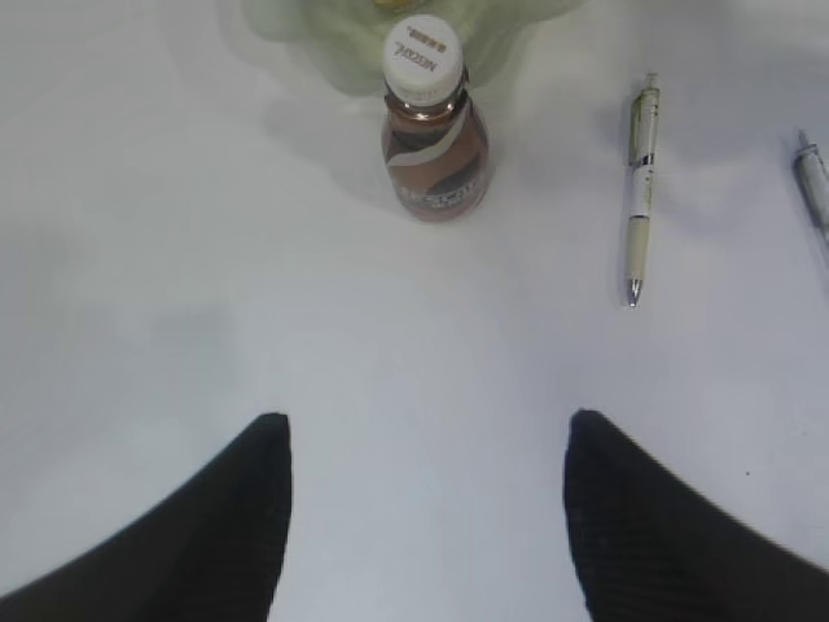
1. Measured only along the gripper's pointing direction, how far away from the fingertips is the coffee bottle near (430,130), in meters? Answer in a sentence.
The along-axis distance from the fingertips to the coffee bottle near (430,130) works out to 0.189m.
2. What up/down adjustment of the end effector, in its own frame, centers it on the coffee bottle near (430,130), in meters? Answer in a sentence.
The up/down offset of the coffee bottle near (430,130) from the tool axis, in the gripper frame, is 0.038m up.
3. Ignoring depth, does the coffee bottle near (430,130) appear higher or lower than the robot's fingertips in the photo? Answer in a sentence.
The coffee bottle near (430,130) is higher in the photo.
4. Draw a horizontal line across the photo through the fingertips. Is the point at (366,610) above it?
No.
